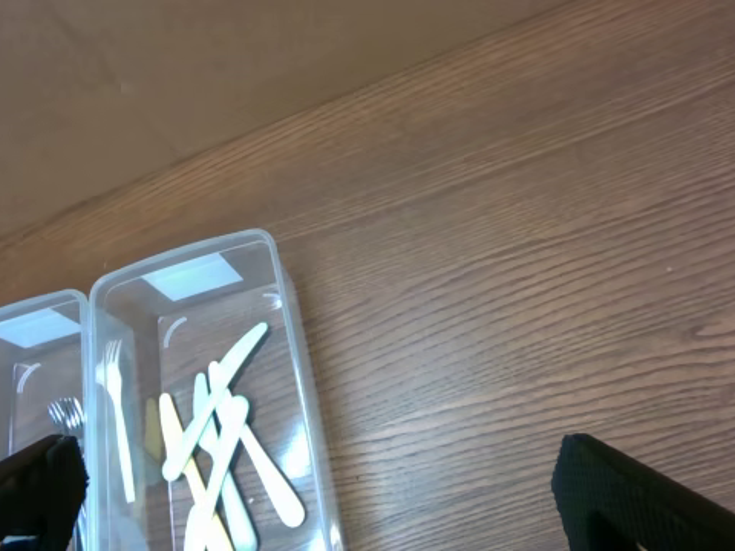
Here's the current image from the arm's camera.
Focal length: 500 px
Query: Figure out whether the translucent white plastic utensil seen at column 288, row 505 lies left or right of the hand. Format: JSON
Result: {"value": "left"}
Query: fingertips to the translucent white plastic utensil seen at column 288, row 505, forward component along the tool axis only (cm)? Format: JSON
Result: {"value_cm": 23.9}
